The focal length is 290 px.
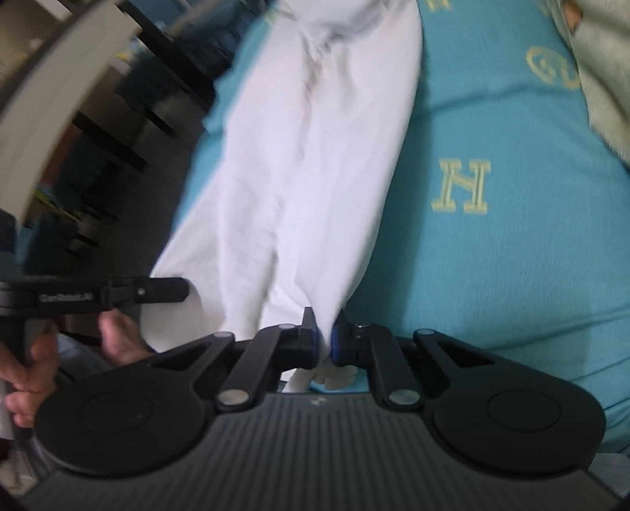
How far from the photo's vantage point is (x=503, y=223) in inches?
7.13

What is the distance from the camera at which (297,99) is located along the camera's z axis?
0.291 m

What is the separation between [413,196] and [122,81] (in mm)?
1375

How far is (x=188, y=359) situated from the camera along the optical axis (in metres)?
0.070

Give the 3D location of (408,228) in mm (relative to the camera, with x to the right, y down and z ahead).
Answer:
(67, -12, 214)

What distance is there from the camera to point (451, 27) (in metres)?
0.273

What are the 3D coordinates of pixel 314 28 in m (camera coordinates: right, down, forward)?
(-0.008, -0.298, 0.325)

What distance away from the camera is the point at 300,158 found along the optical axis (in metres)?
0.257

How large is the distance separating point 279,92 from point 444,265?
0.263 metres

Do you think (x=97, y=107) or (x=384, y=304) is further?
(x=97, y=107)

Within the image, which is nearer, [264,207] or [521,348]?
[521,348]

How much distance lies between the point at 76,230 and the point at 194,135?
2.890 feet

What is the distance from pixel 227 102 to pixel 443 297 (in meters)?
0.413

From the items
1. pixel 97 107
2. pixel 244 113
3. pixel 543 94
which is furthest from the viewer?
pixel 97 107

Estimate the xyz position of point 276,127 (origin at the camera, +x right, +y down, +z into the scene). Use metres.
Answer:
(-0.046, -0.123, 0.290)

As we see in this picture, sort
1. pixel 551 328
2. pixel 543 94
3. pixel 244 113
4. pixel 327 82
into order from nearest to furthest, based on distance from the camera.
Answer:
pixel 551 328, pixel 543 94, pixel 327 82, pixel 244 113

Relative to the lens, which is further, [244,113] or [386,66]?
[244,113]

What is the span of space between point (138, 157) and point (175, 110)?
1.220 feet

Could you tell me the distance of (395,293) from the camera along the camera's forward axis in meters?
0.202

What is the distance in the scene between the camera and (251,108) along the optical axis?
31.9 cm

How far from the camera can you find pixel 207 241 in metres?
0.240

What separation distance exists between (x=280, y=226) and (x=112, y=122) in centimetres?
162.1

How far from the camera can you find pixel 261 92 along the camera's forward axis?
1.069 ft
